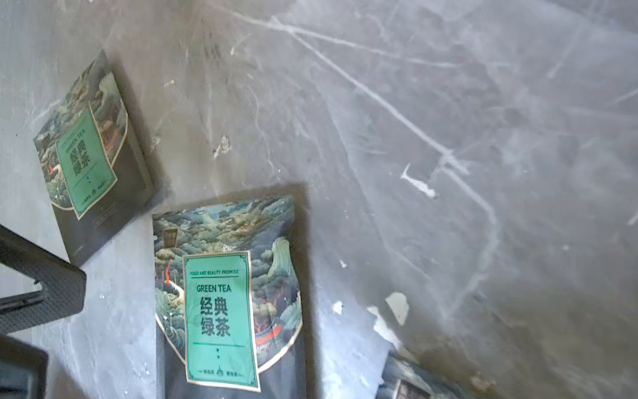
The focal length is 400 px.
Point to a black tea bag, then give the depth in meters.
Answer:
[232, 319], 0.164 meters

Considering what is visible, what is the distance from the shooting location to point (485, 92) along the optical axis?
137 mm

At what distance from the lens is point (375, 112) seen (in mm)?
150

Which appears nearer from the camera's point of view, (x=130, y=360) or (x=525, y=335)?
(x=525, y=335)

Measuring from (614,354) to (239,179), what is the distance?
13.2 cm

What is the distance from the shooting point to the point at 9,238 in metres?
0.13

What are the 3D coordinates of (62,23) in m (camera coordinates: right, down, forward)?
(-0.168, -0.107, 0.235)

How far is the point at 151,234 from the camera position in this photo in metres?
0.19

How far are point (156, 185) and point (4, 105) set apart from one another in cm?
17.4

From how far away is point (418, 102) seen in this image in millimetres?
144

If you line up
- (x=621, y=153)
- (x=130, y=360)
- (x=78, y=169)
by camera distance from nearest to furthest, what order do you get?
(x=621, y=153)
(x=130, y=360)
(x=78, y=169)

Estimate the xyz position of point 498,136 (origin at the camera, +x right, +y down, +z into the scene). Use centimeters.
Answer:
(5.5, -1.8, 13.4)

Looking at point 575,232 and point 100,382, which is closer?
point 575,232

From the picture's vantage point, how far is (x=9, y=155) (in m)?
0.25

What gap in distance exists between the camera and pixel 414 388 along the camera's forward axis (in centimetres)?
13.6

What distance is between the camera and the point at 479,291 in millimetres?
132

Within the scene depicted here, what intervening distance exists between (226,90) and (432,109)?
0.292 feet

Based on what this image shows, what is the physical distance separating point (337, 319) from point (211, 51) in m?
0.13
